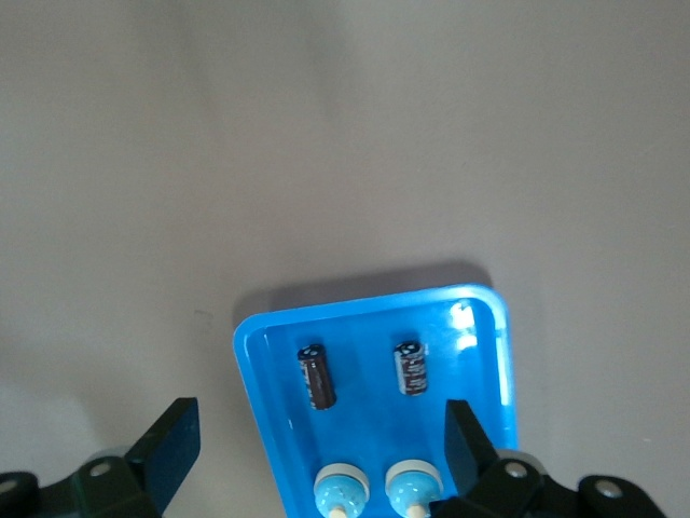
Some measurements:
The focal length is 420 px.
Input: What is the depth value of the tray at (253, 357) (cm)?
Output: 42.0cm
Input: Estimate the camera's range to the spot at (321, 445). I need it in cm.
Output: 47.7cm
Input: Compared to the spot at (137, 255), how much farther from the lens is the spot at (56, 462) (cm)?
Output: 9.8cm
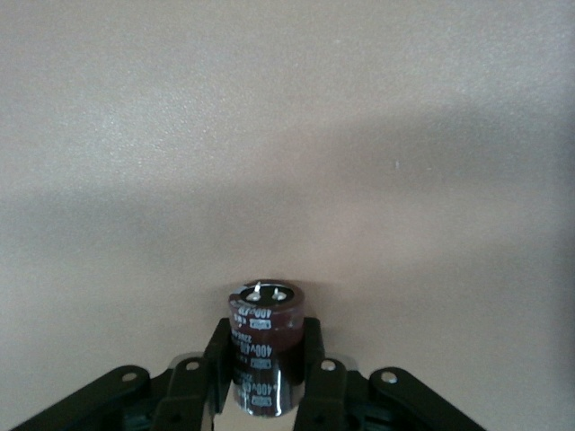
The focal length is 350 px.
Input: What is the depth value of the dark brown capacitor at (262, 346) (cm)?
Output: 12.2cm
Input: Estimate the camera's range to the spot at (559, 355). I need it in cm.
Output: 14.8cm
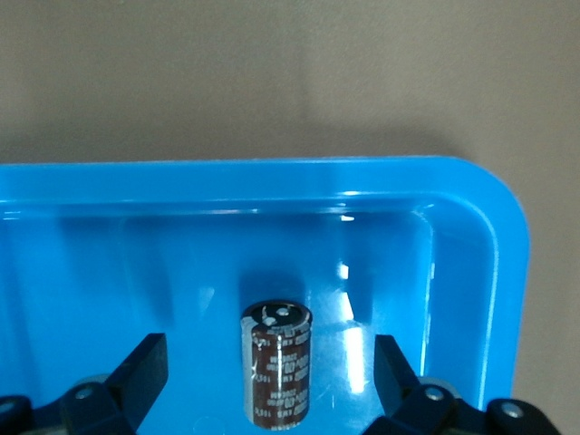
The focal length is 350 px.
Input: What is the depth value of the dark brown capacitor at (277, 362) (cm)?
Output: 13.7cm
Input: Estimate the camera's range to the spot at (504, 157). I need it in cm.
Output: 15.1cm
